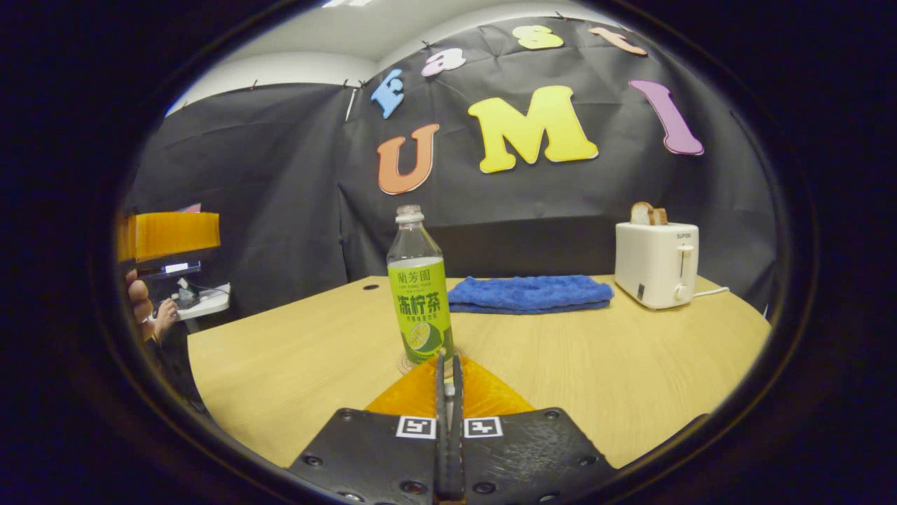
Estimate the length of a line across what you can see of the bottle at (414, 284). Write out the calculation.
Real span ≈ 5.7 cm
Opposite edges: (391, 288), (444, 281)
Apparent span = √((444 - 391)² + (288 - 281)²) = 53 px
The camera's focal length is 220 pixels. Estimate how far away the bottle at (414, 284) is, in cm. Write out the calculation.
Distance = focal length · real span / apparent span = 220 · 5.7 / 53 = 23.7 cm
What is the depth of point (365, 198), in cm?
89.6
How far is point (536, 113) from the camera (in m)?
0.523
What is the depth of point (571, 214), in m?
0.524
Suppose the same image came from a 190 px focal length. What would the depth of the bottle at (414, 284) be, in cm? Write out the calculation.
Distance = focal length · real span / apparent span = 190 · 5.7 / 53 = 20.4 cm
